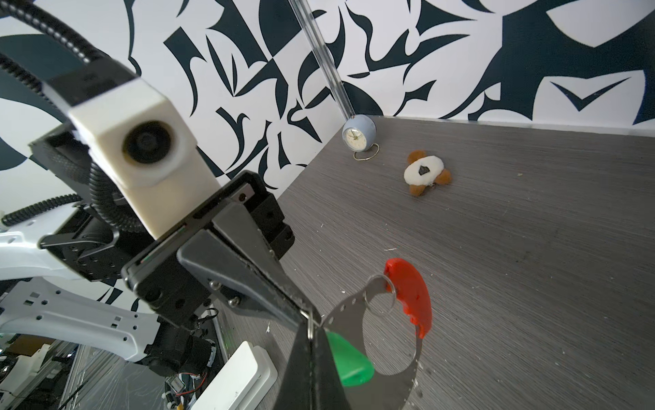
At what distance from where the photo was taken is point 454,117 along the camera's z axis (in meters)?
0.58

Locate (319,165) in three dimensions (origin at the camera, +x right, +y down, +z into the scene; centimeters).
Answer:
(2.1, -12.9, 74.9)

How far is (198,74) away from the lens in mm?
602

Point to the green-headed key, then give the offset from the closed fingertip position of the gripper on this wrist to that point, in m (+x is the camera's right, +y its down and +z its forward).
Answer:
(348, 361), offset (0.017, 0.015, 0.009)

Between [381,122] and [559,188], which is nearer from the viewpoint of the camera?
[559,188]

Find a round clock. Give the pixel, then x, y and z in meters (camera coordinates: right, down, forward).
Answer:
(357, 133), at (0.115, -0.180, 0.595)

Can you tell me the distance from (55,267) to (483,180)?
623 mm

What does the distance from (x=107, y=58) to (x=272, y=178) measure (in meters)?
0.71

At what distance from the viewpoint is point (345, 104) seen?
841mm

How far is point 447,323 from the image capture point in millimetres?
322

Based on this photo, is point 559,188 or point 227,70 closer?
point 559,188

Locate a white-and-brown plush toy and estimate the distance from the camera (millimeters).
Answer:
(427,174), 455 millimeters

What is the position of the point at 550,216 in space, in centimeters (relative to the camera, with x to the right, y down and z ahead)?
(34.6, 1.2, 33.3)

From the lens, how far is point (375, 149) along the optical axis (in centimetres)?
64.2

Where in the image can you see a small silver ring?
(309, 322)

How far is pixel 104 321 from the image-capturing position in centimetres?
36.9

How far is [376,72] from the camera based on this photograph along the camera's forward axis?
65.8 centimetres

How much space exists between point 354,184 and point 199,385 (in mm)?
535

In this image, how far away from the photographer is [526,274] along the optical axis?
0.31 metres

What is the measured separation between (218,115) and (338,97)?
418mm

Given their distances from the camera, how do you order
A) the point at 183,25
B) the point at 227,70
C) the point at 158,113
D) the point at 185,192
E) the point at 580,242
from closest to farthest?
the point at 158,113, the point at 185,192, the point at 580,242, the point at 183,25, the point at 227,70
